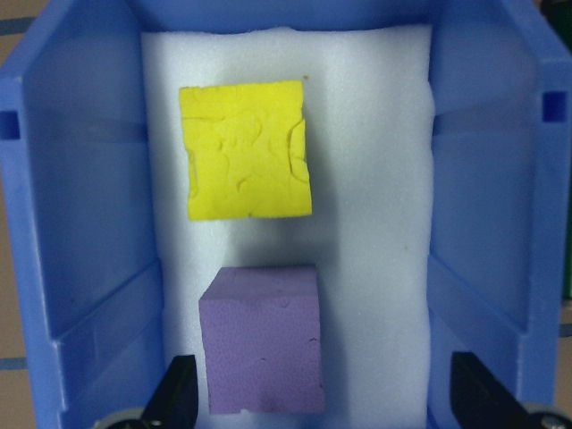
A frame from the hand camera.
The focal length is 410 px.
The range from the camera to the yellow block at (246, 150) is 192 mm.
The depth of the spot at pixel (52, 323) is 160 mm.
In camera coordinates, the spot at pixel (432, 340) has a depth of 260 mm.
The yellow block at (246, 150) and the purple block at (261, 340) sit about 93 mm from each other.
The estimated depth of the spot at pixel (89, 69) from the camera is 191 mm.
